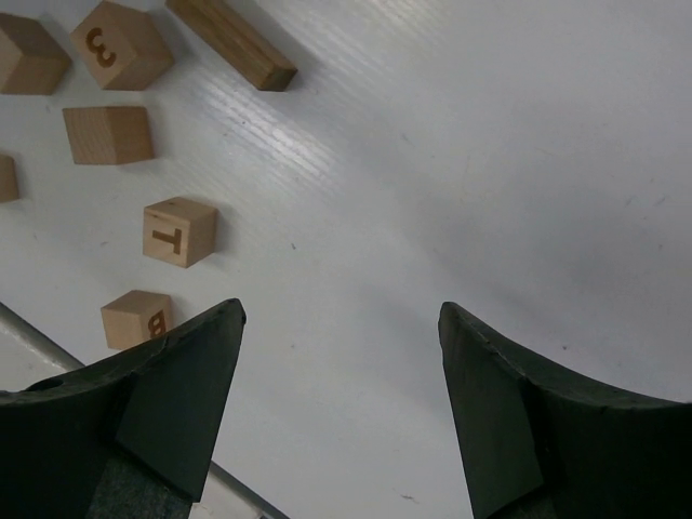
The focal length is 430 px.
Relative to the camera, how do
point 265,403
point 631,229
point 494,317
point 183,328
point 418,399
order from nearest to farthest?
point 183,328 → point 631,229 → point 494,317 → point 418,399 → point 265,403

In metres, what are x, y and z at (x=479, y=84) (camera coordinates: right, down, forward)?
(0.059, -0.082, 0.201)

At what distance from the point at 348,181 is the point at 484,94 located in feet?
0.263

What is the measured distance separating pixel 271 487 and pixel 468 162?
0.279 meters

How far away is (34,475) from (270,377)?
237 millimetres

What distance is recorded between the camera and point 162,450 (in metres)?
0.090

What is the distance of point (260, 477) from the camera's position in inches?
12.82

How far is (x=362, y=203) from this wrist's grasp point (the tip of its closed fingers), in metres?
0.097

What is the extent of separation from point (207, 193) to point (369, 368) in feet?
0.480

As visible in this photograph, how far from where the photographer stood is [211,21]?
192mm

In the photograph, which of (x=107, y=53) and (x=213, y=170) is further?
(x=213, y=170)

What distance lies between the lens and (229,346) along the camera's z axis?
5.36 inches

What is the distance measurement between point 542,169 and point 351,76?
105 mm

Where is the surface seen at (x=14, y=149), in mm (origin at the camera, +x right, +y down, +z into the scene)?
(-224, -71, 277)

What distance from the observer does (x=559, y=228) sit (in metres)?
0.213

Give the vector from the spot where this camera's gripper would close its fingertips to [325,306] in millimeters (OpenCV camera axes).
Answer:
(-12, 12, 111)

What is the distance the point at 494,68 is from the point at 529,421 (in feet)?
0.575

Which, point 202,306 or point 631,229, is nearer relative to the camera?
point 631,229

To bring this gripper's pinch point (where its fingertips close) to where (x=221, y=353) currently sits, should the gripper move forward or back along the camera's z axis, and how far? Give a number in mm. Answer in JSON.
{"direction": "back", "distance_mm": 22}

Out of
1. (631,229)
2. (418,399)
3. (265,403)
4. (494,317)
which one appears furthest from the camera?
(265,403)

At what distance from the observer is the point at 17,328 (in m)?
0.330

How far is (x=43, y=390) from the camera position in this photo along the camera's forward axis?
0.072 meters

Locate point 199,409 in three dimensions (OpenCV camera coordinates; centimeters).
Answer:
(-4.0, 4.0, 11.0)

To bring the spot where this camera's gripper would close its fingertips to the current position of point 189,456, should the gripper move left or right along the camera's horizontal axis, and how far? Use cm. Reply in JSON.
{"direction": "left", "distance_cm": 3.5}

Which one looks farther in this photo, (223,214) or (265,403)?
(265,403)

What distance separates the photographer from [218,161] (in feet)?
0.806

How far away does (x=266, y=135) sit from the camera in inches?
9.20
